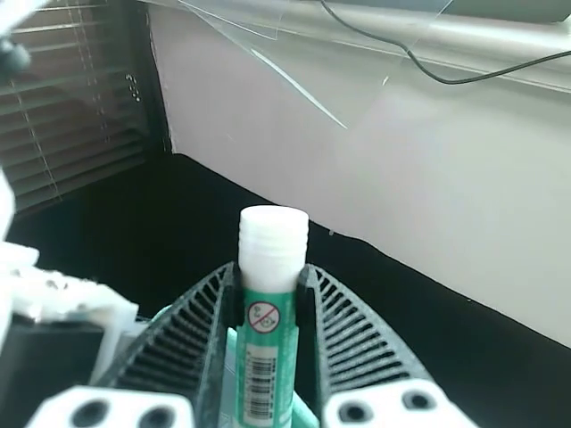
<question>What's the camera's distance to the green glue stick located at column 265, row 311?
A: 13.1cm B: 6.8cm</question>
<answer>A</answer>
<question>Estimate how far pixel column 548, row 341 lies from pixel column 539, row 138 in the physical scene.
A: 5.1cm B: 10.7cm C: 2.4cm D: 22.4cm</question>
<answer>D</answer>
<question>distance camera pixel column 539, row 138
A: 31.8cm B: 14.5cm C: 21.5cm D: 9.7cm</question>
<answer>A</answer>
